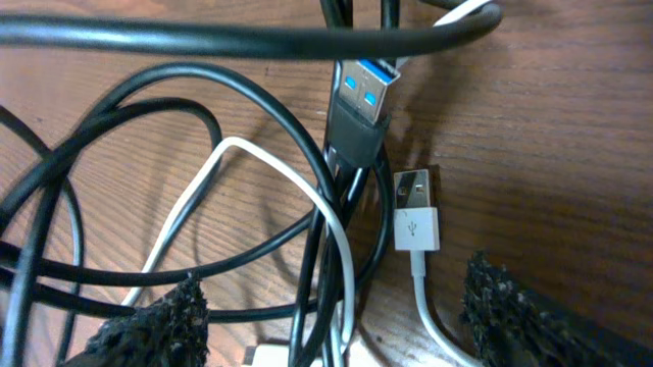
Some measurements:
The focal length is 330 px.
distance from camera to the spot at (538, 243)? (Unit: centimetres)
Depth: 9.3 cm.
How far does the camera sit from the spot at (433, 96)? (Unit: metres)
0.112 m from the camera.
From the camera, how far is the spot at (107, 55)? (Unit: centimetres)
About 23.5 cm from the camera.
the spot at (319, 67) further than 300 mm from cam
no
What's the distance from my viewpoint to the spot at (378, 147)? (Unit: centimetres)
9.0 cm from the camera.
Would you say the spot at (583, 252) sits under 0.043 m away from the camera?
no
